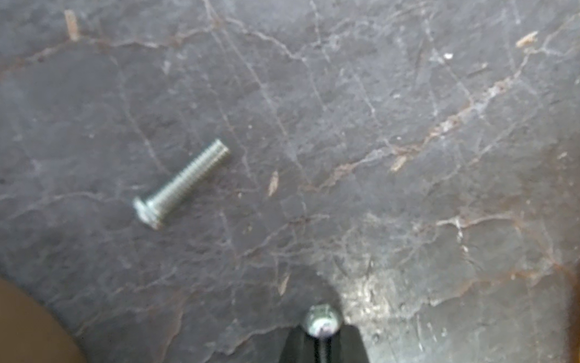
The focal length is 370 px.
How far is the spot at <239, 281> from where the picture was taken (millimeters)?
96 mm.
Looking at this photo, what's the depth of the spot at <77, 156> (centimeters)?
8.5 cm.
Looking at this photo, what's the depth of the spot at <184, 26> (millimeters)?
82 mm.
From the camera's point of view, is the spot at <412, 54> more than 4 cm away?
Yes.
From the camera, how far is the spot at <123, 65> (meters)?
0.082 m.
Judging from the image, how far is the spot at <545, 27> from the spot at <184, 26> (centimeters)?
9.5 cm.
